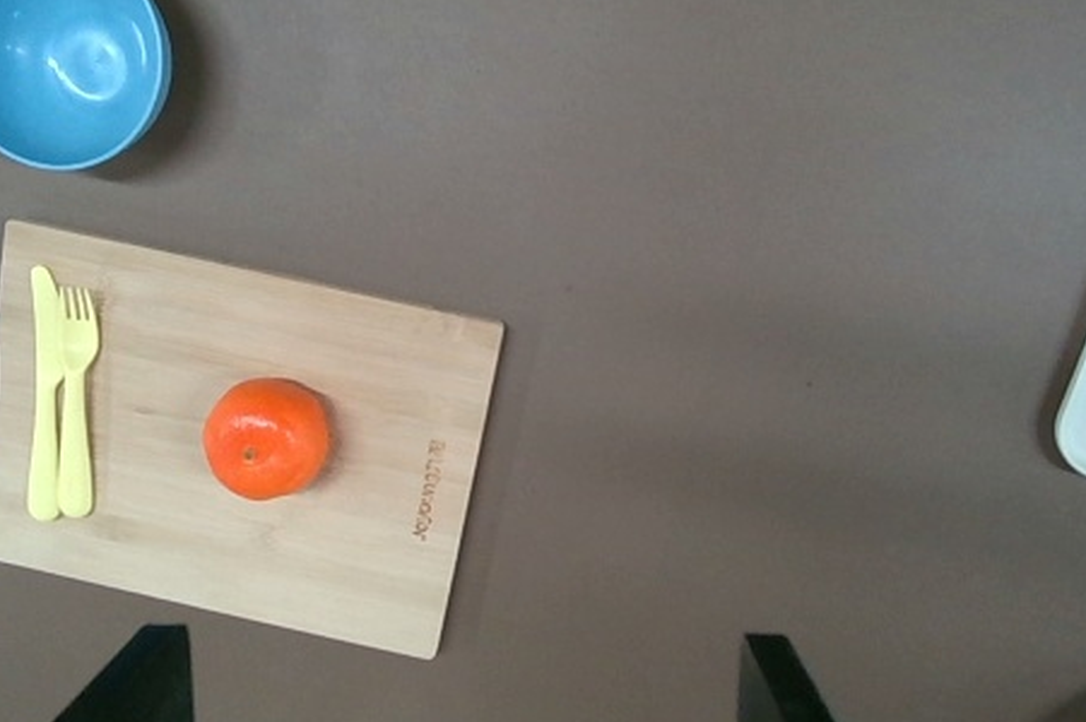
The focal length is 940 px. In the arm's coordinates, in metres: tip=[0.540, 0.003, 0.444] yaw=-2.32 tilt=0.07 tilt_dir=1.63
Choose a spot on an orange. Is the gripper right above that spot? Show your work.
Orange: at (270, 439)
Where the gripper would land: (544, 331)
Gap right in the picture: about -0.162 m
Gap up in the picture: about -0.054 m
Picture right, in the arm's axes = (cos(yaw), sin(yaw)) = (cos(-2.32), sin(-2.32)) = (-0.681, -0.732)
Picture up, in the arm's axes = (-sin(yaw), cos(yaw)) = (0.732, -0.681)
Move = gap right * picture right + gap up * picture up = -0.162 * (-0.681, -0.732) + (-0.054) * (0.732, -0.681) = (0.071, 0.155) m
Target = tip + move = (0.540, 0.003) + (0.071, 0.155) = (0.611, 0.158) m
Length of the move = sqrt(0.071^2 + 0.155^2) = 0.170 m
Lined up (within 0.02 m)? 0.170 >= 0.02, so no
